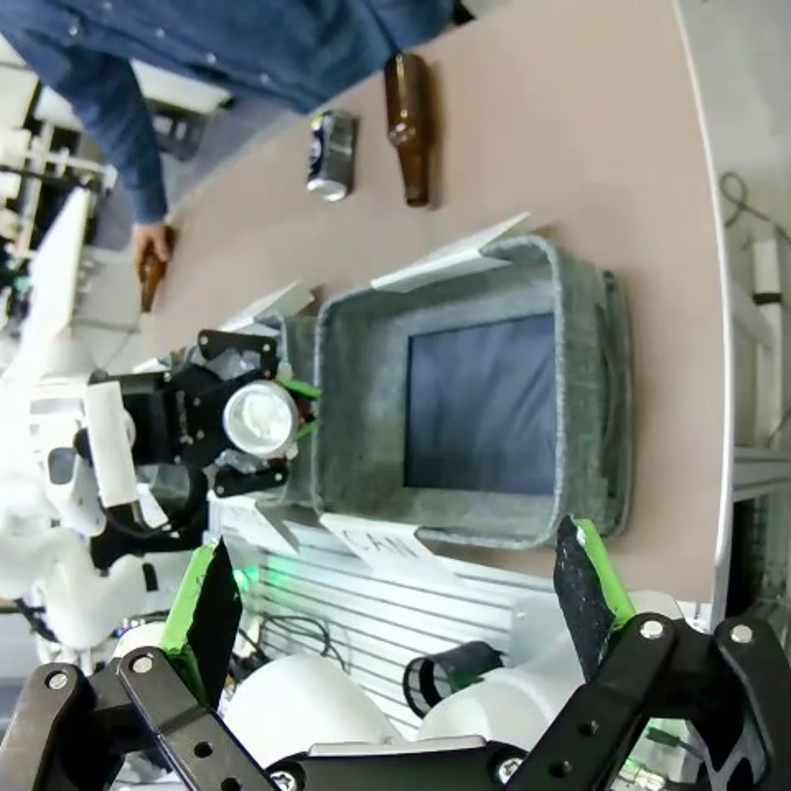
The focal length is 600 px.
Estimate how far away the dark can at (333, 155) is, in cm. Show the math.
True size ≈ 5.8 cm
Opposite edges: (310, 153), (355, 157)
Size in the image = sqrt((355 - 310)^2 + (157 - 153)^2) = 45 px
Depth = focal length * true size / size in the image = 600 * 5.8 / 45 = 77.3 cm
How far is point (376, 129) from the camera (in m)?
0.712
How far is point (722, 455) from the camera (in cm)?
38.9
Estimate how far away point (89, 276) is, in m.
2.132
